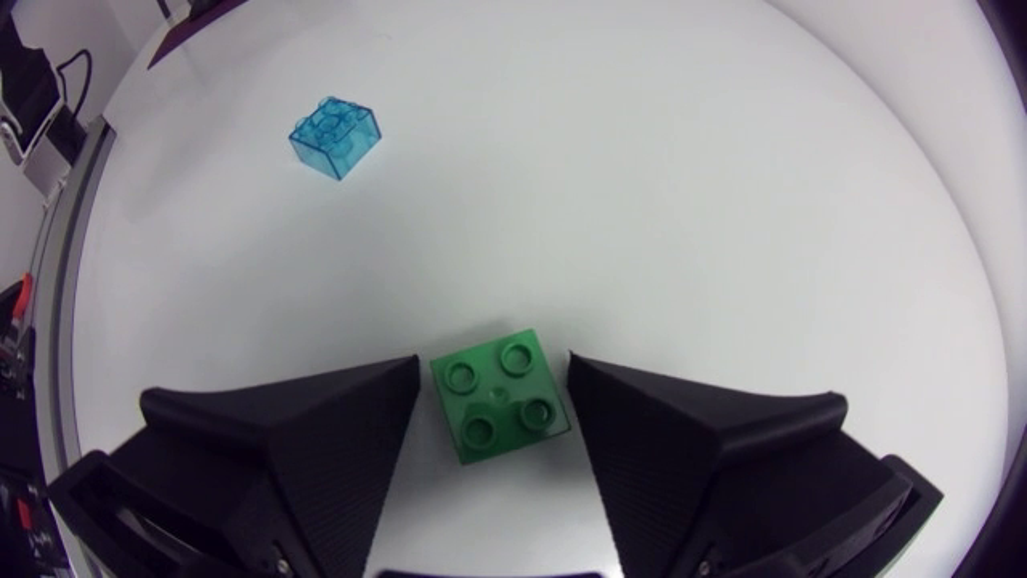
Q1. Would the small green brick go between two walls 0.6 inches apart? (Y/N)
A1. N

